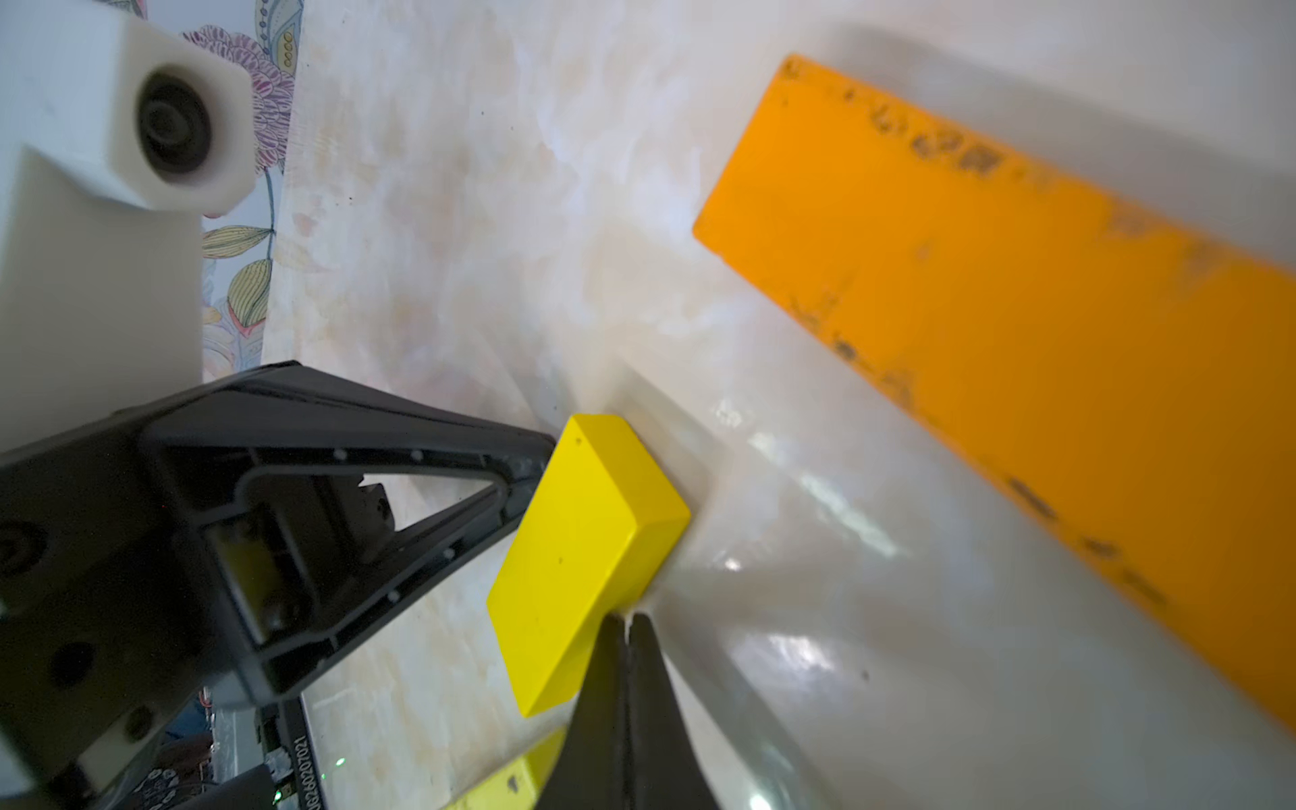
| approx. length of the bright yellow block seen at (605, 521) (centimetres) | 6.2 |
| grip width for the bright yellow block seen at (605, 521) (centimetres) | 3.0 |
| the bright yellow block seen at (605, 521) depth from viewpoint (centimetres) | 8.4 |
